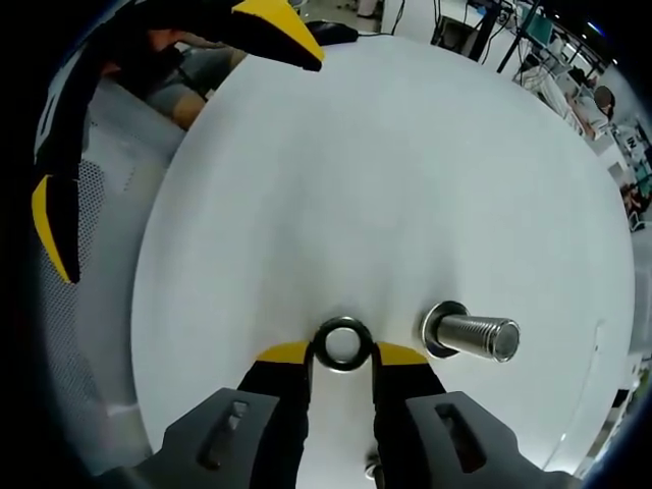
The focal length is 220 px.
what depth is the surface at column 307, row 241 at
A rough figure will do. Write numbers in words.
One hundred thirty-six millimetres
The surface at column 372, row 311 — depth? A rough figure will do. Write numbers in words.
One hundred twenty-six millimetres
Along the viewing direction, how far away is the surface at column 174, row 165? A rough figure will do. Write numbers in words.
One hundred fifty-six millimetres
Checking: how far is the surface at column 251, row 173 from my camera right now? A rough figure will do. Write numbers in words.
One hundred forty-nine millimetres
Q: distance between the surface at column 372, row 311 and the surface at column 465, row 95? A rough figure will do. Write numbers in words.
Two hundred sixty-eight millimetres
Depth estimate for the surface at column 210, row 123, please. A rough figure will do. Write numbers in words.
One hundred sixty-six millimetres
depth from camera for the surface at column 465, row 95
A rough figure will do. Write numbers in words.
One hundred seventy-six millimetres
